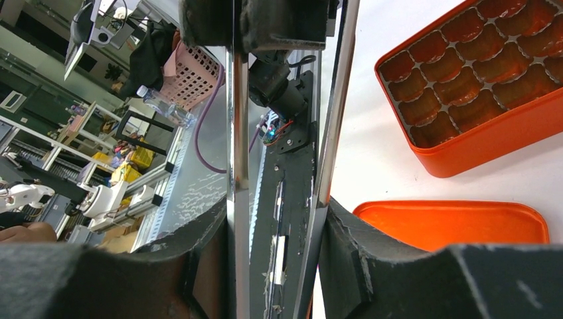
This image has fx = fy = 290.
distance from camera to pixel [522, 116]? Answer in mm. Tell me briefly. It's roughly 253 millimetres from the lens.
Between pixel [380, 46] and pixel [234, 231], how far is it? Answer in mm. Tell me briefly. They're about 510 millimetres apart.
What is the depth value of pixel [542, 236]? Answer in mm. Tell me briefly. Depth: 240 millimetres.
I'd like the distance from the camera to pixel [234, 231]. Answer in mm. Tell me briefly. Roughly 95 millimetres from the viewpoint.
Tell me if pixel [504, 188] is farther away than pixel [123, 256]. Return a boolean. true
